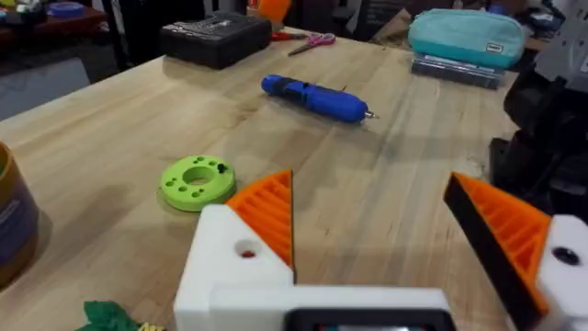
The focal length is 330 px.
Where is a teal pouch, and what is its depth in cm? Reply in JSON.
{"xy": [476, 37], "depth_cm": 71.1}
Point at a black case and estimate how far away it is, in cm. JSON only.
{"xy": [213, 41], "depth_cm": 69.6}
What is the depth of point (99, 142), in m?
0.49
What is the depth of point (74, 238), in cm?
34.9
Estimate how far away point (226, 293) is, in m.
0.10
